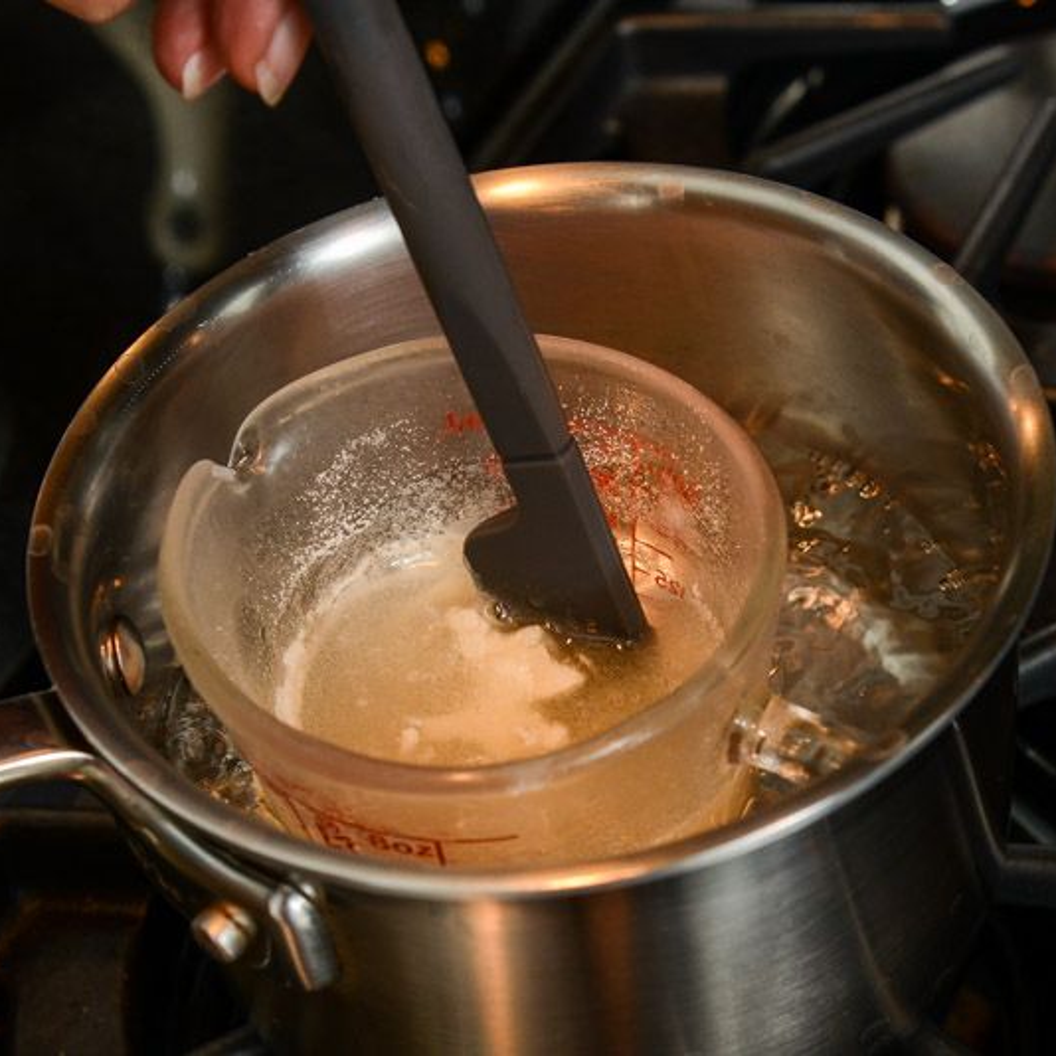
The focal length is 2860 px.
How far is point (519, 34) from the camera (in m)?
0.65
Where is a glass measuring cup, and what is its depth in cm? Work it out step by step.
Position in the image: (443, 481)
Opposite edges: (165, 552), (770, 641)
Apparent size = sqrt((770 - 165)^2 + (641 - 552)^2) = 612 px
Real size: about 9.9 cm
Distance from the camera = focal length * real size / apparent size = 2860 * 9.9 / 612 = 46.3 cm
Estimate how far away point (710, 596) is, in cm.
47.0
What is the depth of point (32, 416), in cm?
57.7
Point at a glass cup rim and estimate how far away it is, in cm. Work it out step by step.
Position in the image: (606, 738)
Opposite edges: (256, 768), (760, 453)
Apparent size = sqrt((760 - 256)^2 + (768 - 453)^2) = 594 px
Real size: about 8.6 cm
Distance from the camera = focal length * real size / apparent size = 2860 * 8.6 / 594 = 41.4 cm
